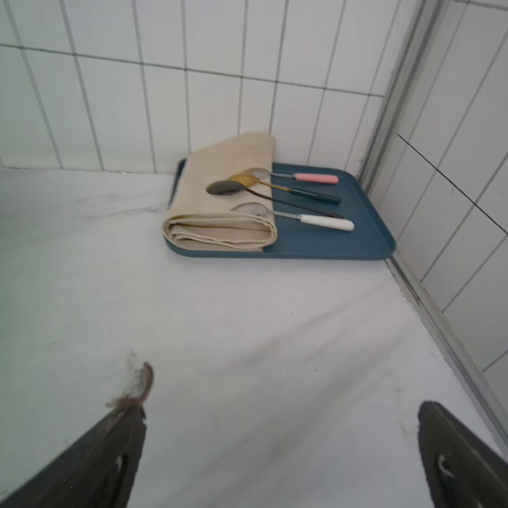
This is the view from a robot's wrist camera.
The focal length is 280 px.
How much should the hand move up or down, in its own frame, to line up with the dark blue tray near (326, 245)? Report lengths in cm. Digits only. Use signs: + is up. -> -7.9
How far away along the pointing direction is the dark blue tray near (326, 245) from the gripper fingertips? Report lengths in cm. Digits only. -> 29.7
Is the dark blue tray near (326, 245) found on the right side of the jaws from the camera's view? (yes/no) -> yes
